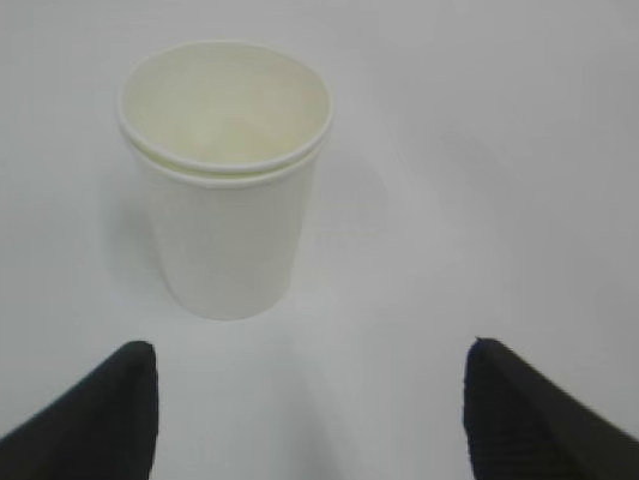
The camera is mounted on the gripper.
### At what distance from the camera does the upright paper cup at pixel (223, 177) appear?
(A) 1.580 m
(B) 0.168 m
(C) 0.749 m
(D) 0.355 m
(B) 0.168 m

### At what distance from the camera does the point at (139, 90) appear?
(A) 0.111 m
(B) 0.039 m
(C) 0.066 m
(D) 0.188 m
(D) 0.188 m

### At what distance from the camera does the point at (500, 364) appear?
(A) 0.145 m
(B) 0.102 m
(B) 0.102 m

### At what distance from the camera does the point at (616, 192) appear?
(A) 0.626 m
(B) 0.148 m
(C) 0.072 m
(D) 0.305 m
(D) 0.305 m

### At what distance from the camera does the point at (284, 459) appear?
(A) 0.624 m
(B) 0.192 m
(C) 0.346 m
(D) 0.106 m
(B) 0.192 m

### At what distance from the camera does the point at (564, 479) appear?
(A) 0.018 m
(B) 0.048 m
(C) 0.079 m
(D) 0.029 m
(C) 0.079 m

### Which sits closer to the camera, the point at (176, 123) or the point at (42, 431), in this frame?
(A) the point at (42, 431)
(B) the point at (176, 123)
(A) the point at (42, 431)

